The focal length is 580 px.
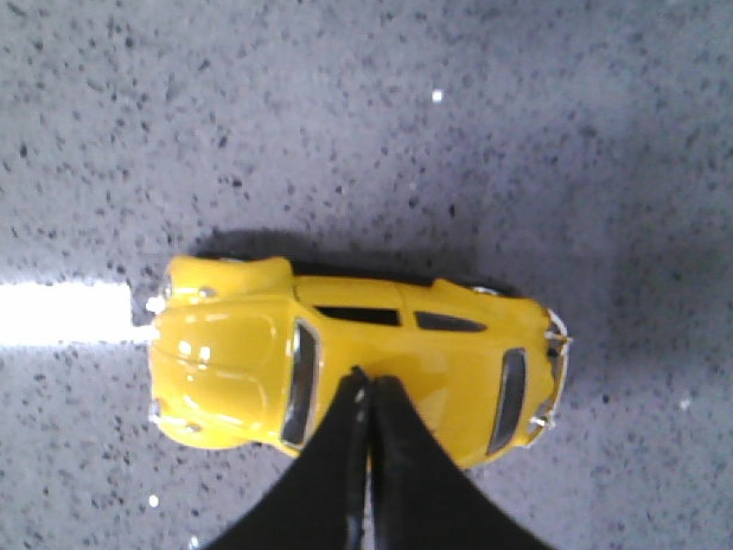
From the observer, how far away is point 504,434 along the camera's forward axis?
0.14 meters

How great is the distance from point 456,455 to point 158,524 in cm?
9.4

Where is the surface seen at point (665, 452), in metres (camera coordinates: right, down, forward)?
(0.096, 0.057, 0.189)

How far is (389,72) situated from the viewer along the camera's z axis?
0.508 ft

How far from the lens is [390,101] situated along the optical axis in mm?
156

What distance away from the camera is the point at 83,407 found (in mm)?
161

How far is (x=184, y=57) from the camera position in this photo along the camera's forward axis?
14.7 cm

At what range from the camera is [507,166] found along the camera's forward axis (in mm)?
164

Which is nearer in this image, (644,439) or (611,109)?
(611,109)

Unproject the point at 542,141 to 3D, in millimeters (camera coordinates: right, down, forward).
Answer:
(50, -38, 164)

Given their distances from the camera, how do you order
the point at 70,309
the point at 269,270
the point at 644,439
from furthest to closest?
the point at 644,439 > the point at 70,309 > the point at 269,270

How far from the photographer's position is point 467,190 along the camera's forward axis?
0.539 ft

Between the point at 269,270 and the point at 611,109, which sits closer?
the point at 269,270

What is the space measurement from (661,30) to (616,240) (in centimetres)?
6.0

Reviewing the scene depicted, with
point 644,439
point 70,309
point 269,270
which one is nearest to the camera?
point 269,270

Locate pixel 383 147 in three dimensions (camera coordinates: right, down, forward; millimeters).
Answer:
(5, -35, 159)

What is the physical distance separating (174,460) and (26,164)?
8.8cm

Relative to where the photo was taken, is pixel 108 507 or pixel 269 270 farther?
pixel 108 507

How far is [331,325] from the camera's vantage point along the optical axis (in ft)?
0.42

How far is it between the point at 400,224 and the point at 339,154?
0.03m

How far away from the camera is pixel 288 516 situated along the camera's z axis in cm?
7.0

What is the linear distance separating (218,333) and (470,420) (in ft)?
0.20

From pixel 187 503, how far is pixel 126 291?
6.4 cm
